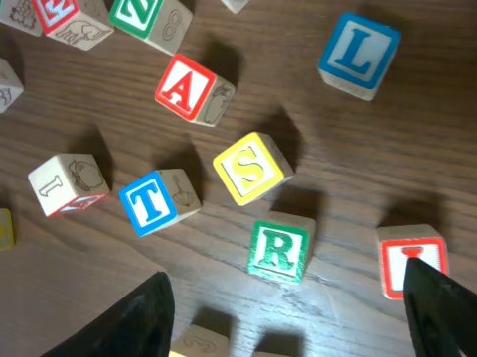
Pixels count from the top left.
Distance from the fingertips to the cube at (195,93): 12.2 cm.
